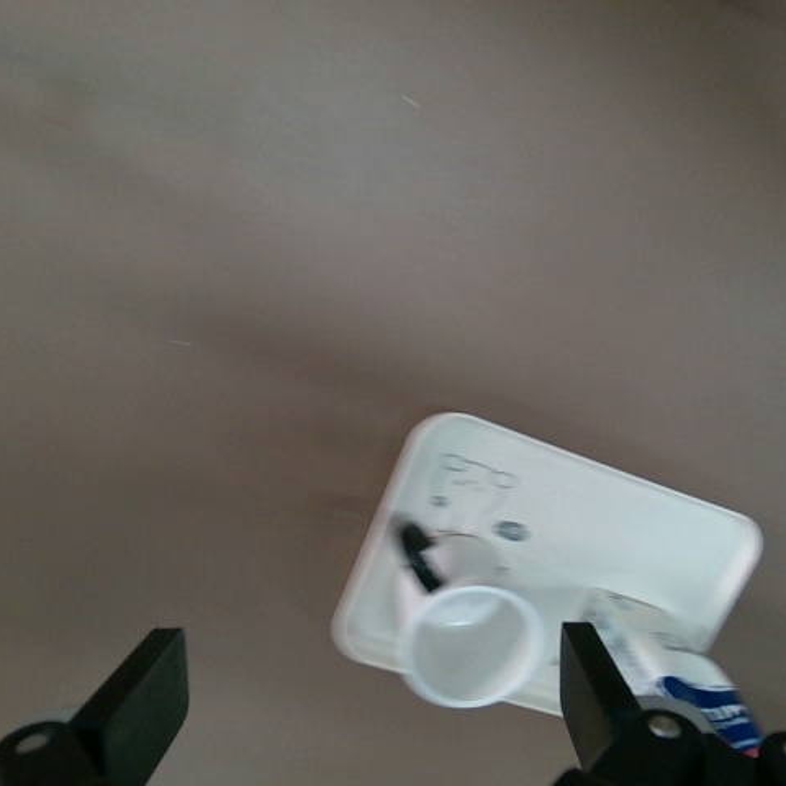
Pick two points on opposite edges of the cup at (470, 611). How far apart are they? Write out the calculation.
Actual size ≈ 12.2 cm
Endpoints: (470, 536), (470, 706)
Size in the image = 706 - 536 = 170 px
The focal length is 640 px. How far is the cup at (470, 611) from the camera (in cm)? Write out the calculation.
Depth = focal length * actual size / size in the image = 640 * 12.2 / 170 = 45.9 cm
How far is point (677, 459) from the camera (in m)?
0.50
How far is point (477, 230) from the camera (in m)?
0.44
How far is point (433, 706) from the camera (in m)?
0.53
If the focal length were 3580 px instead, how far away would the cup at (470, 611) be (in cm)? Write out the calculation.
Depth = focal length * actual size / size in the image = 3580 * 12.2 / 170 = 256.9 cm
